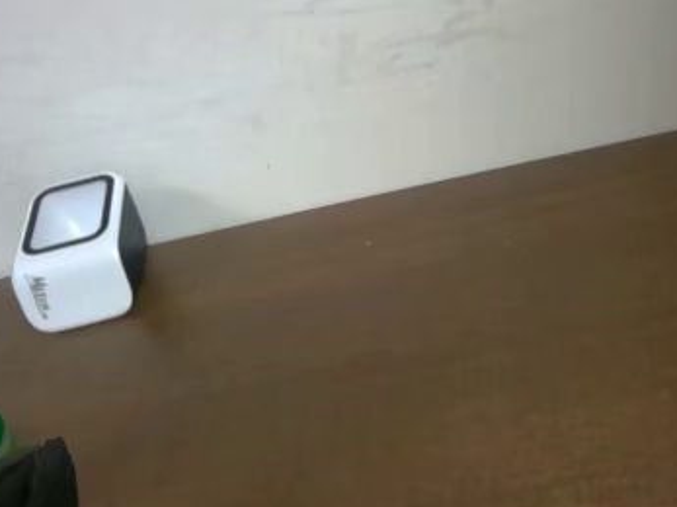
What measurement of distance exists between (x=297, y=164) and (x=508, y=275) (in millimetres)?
257

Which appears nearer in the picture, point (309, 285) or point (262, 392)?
point (262, 392)

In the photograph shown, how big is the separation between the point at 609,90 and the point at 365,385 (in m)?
0.397

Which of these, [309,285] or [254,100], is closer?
[309,285]

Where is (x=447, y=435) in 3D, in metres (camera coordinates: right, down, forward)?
(0.058, 0.097, 0.333)

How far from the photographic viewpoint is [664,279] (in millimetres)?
405

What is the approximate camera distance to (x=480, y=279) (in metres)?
0.458

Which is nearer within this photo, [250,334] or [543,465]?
[543,465]

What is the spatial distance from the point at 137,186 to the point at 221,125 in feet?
0.348

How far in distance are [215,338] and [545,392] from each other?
0.244 m

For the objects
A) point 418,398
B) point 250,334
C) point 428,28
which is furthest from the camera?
point 428,28

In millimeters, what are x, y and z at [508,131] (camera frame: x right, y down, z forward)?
(166, -119, 611)

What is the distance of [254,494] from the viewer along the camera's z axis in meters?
0.332

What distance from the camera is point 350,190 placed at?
0.638 metres

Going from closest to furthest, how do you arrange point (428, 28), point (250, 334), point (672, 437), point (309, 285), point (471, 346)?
1. point (672, 437)
2. point (471, 346)
3. point (250, 334)
4. point (309, 285)
5. point (428, 28)

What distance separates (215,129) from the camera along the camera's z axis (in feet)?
1.994

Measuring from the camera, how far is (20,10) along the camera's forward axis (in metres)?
0.557

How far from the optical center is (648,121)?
60.7 centimetres

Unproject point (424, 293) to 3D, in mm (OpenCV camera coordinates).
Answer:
(63, 29, 460)

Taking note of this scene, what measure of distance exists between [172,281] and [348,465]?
0.299 metres

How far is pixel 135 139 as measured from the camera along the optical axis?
24.06 inches

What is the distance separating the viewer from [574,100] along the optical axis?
0.597m

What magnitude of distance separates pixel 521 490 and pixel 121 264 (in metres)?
0.363
